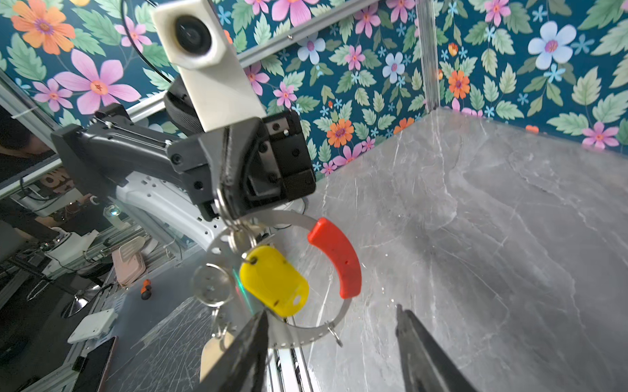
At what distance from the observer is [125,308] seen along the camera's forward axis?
27.45 inches

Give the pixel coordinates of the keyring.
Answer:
[337,262]

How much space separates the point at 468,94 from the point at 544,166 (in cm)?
34.2

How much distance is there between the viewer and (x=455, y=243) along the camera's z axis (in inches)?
16.90

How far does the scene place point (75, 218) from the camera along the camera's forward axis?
1060mm

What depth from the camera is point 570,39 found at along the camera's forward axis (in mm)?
419

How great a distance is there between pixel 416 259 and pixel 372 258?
0.288ft

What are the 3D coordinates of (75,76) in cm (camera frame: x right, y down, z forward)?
(-52.4, -24.9, 55.0)

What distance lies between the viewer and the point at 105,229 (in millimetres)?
1114

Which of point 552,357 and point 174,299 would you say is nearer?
point 552,357

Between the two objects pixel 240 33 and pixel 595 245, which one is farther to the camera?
pixel 240 33

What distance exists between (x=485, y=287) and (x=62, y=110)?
36.68 inches

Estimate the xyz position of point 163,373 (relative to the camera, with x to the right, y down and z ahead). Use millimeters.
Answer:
(-299, 332, 498)

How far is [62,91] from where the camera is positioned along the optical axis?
0.555 m

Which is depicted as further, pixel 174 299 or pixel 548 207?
pixel 174 299

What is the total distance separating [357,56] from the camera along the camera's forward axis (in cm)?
71.0

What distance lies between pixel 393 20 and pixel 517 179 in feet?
1.858

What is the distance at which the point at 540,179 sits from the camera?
44.3 centimetres
